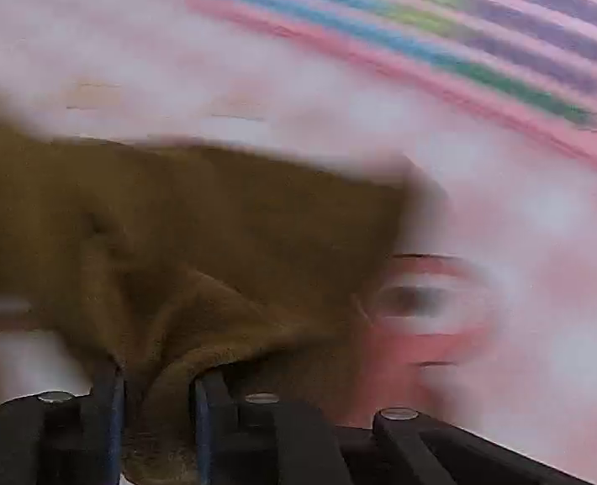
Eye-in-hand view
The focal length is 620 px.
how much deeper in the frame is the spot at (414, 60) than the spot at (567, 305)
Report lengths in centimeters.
8.3cm more distance.
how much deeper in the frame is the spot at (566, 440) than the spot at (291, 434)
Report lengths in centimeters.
10.9cm more distance.
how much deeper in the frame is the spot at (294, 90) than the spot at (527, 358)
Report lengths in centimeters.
11.8cm more distance.
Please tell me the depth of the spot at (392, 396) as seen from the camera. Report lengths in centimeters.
About 22.0cm.
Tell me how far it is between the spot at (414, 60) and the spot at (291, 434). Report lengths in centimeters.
26.2cm or so.
